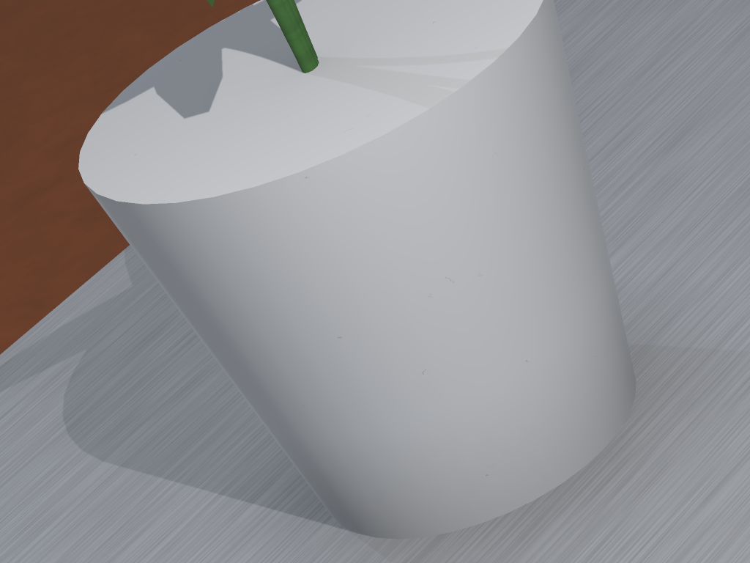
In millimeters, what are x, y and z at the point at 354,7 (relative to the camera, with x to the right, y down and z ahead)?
(-5, -74, 803)

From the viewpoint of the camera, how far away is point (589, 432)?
0.789 metres

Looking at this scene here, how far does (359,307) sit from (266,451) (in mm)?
137

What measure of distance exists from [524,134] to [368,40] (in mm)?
57

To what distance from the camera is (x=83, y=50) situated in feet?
12.899

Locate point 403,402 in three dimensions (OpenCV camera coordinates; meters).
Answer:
(0.007, 0.031, 0.762)

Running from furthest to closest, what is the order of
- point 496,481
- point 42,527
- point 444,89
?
point 42,527 → point 496,481 → point 444,89

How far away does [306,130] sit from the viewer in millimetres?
740

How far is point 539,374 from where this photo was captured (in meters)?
0.770

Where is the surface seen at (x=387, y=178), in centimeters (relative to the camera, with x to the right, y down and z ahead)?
(0.3, -2.5, 72.4)

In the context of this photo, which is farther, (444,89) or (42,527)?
(42,527)

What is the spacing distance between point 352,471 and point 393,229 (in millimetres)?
82

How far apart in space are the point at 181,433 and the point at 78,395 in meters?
0.065

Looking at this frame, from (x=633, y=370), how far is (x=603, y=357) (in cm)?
2.9

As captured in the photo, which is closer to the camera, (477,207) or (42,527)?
(477,207)

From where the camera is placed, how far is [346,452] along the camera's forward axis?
2.553ft

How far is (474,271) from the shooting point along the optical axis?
2.449ft

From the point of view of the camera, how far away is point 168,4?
3.959 metres

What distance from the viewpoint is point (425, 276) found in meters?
0.741

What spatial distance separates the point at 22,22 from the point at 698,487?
11.353ft

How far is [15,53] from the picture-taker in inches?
158.89

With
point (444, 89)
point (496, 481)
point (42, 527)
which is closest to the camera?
point (444, 89)
